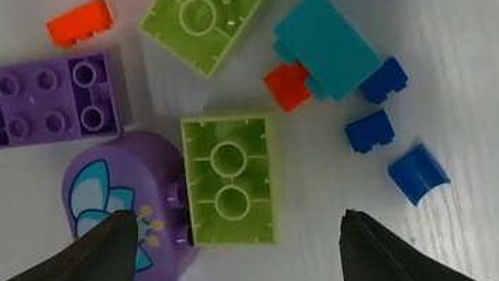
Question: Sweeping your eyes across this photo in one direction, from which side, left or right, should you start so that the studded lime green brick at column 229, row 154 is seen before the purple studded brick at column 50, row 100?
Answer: right

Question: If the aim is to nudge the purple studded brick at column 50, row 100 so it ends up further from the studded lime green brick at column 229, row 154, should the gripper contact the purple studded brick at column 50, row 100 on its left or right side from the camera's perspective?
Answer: right

